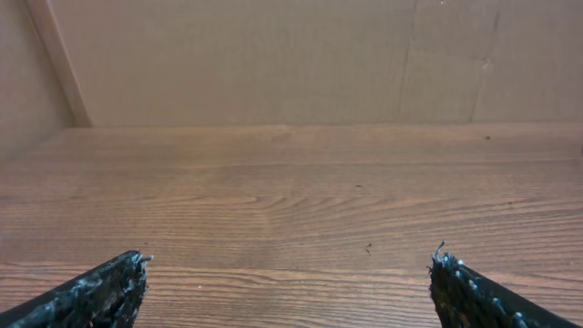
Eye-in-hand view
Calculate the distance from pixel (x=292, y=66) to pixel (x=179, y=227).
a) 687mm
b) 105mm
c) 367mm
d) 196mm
c)
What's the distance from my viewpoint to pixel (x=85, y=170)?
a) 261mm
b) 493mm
b)
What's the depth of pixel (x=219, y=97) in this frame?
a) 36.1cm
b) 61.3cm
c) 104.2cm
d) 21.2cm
b)
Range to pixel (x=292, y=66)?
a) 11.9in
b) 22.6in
b)
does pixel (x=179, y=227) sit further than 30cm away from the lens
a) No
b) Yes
b)
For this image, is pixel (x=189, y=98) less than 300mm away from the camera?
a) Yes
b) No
b)
